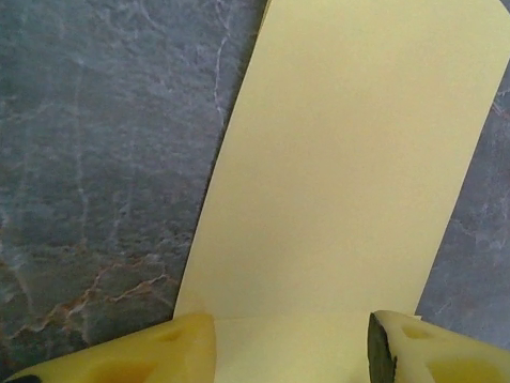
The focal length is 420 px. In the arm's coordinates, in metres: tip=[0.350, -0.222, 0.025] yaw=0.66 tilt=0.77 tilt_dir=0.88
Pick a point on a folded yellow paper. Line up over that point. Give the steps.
Folded yellow paper: at (357, 135)
Where the gripper would land: (255, 308)
Error right in the image ~ 0.037 m
Error up in the image ~ 0.038 m
Image right, in the arm's axes = (cos(yaw), sin(yaw)) = (cos(0.66), sin(0.66)) = (0.790, 0.613)
Image up, in the arm's axes = (-sin(yaw), cos(yaw)) = (-0.613, 0.790)
Move = error right * image right + error up * image up = 0.037 * (0.790, 0.613) + 0.038 * (-0.613, 0.790) = (0.006, 0.053) m
Target = tip + move = (0.350, -0.222) + (0.006, 0.053) = (0.356, -0.169) m
Distance to move = sqrt(0.006**2 + 0.053**2) = 0.053 m
Already lined up (within 0.02 m)? 0.053 >= 0.02, so no
